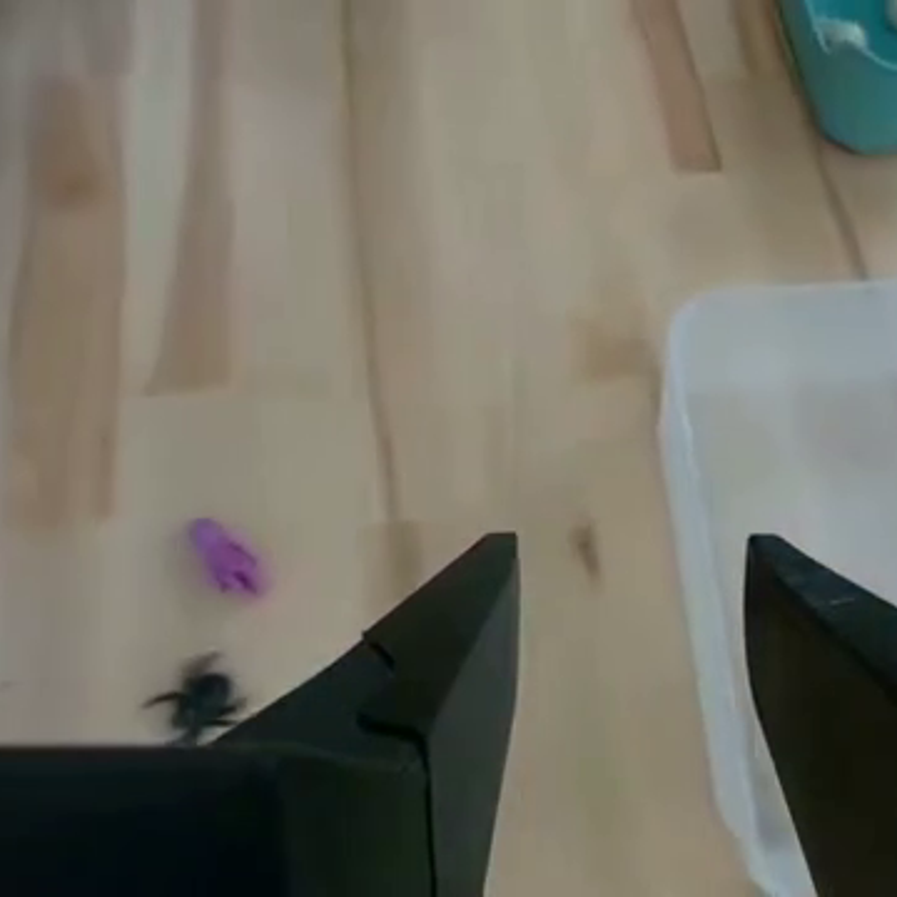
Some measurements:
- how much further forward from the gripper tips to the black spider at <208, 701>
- about 0.130 m
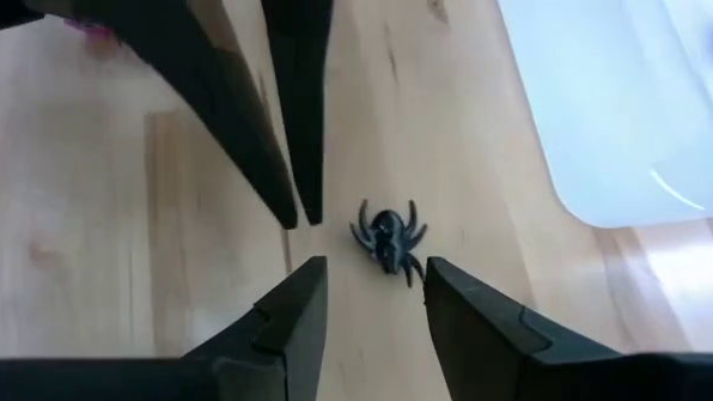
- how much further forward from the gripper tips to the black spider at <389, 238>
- about 0.028 m
